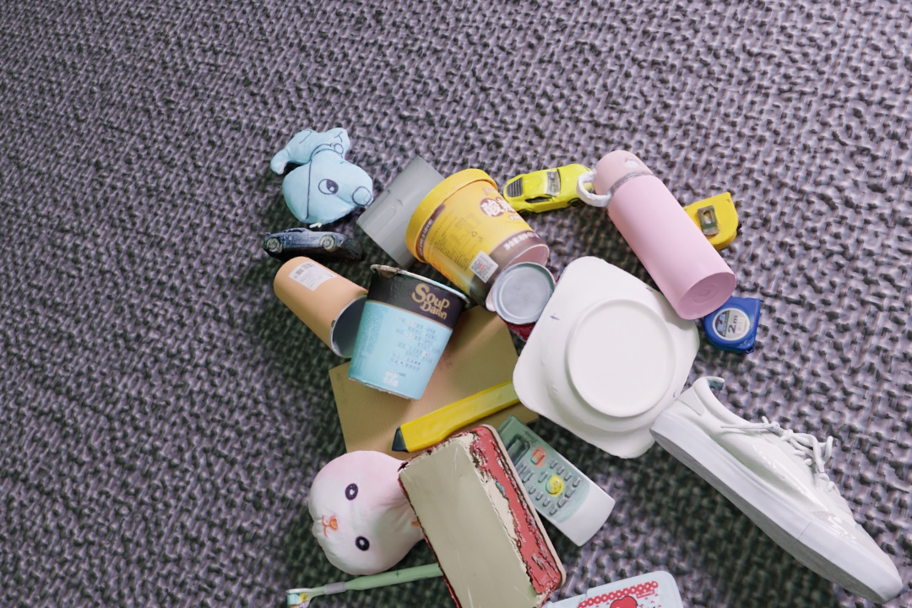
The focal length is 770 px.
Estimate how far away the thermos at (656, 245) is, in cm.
78.2
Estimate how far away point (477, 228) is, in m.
0.766
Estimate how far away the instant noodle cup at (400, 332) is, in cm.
80.6
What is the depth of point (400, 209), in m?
0.852
